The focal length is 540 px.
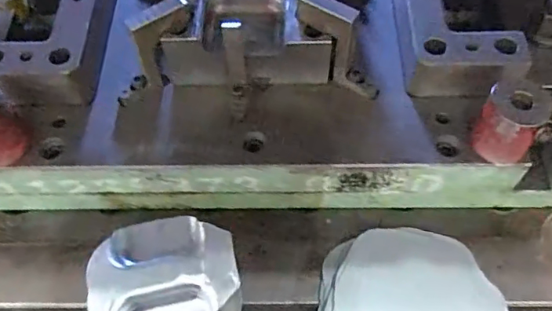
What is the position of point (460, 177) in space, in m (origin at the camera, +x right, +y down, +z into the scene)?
(0.168, 0.021, 0.494)

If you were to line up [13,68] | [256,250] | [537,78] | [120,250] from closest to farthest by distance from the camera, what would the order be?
[120,250], [13,68], [256,250], [537,78]

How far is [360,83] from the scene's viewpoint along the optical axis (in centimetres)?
50.4

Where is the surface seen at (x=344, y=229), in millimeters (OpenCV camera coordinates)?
(69, 74, 543)

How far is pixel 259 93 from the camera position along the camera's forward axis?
19.88 inches

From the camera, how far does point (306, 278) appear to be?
519 mm

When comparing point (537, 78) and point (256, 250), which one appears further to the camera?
point (537, 78)

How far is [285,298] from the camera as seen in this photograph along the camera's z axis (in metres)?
0.507

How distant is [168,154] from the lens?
49.5 centimetres

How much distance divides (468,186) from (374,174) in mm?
92

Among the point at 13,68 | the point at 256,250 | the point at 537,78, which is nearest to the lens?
the point at 13,68

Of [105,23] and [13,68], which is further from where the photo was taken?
[105,23]

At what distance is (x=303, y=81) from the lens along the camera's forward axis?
1.681 ft

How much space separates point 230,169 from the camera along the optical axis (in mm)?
495

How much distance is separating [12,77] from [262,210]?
0.876 feet

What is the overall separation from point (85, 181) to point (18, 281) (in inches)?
4.56

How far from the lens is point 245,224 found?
55.5cm

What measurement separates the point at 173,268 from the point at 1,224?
228 millimetres

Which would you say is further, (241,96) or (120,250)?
(241,96)

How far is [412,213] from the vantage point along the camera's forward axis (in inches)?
21.71

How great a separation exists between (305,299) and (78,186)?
23.8 centimetres

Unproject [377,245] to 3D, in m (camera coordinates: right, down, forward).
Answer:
(0.089, 0.079, 0.477)

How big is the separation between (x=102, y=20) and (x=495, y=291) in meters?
0.450
